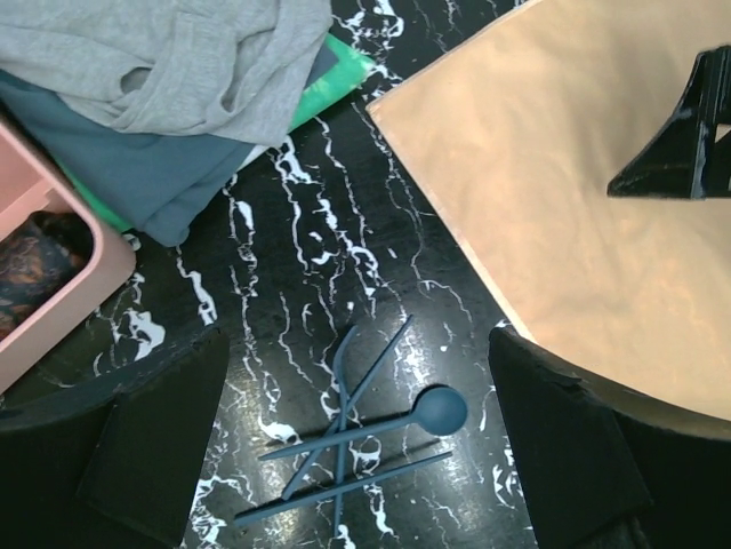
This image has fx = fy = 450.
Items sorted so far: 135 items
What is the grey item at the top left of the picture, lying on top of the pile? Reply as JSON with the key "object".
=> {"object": "folded grey cloth"}
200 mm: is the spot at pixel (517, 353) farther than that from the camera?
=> No.
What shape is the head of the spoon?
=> Round
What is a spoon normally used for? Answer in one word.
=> Eating
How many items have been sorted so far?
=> 135 items
